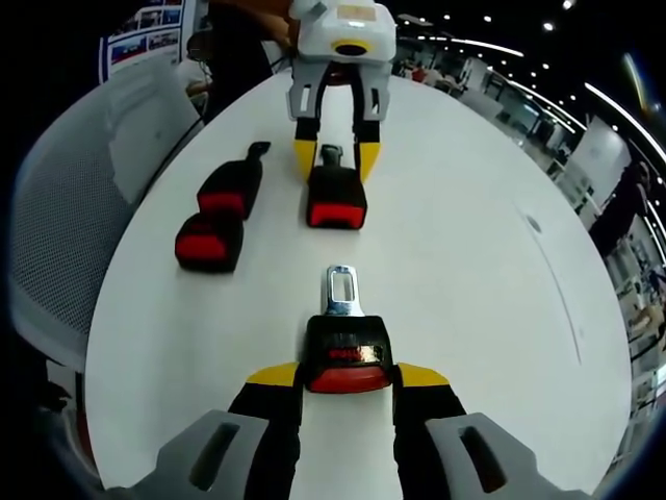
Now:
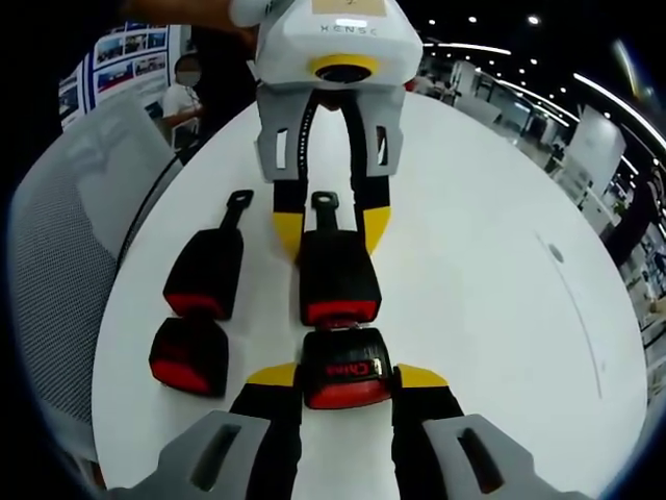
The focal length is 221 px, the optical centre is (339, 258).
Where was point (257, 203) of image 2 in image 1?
[274, 149]
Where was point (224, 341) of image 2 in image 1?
[242, 230]
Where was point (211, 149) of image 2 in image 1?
[231, 113]
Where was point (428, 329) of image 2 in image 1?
[407, 243]
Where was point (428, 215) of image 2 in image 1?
[414, 171]
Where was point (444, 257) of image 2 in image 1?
[425, 200]
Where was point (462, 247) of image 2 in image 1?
[442, 196]
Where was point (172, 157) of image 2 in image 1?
[197, 118]
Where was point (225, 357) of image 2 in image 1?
[240, 242]
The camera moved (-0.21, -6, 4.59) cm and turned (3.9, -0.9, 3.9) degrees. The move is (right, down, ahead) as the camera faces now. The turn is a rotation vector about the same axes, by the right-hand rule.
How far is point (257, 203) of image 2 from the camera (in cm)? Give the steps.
In image 1: (274, 149)
Lens distortion: too large to triangulate
Estimated depth ≈ 23.0 cm
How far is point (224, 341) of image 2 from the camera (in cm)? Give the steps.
In image 1: (242, 230)
Lens distortion: too large to triangulate
Estimated depth ≈ 12.3 cm
